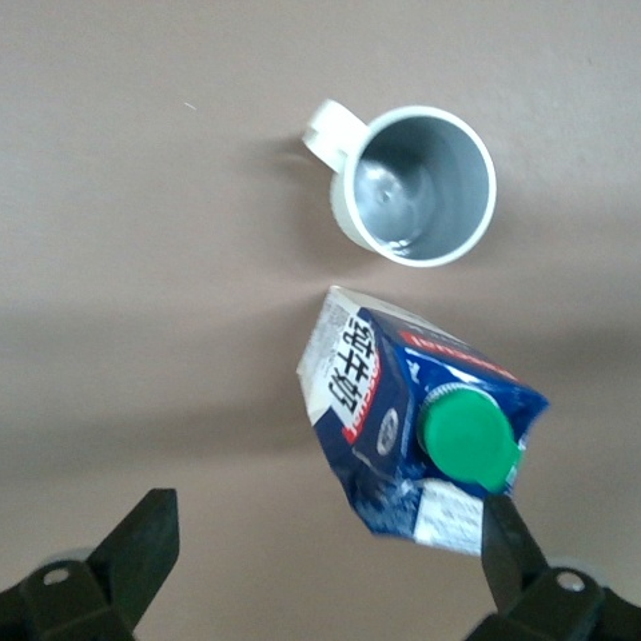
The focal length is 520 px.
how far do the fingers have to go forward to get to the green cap 2.7 cm
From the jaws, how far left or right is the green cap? Right: 4.9 cm
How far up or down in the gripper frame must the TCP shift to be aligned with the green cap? Up: 1.7 cm
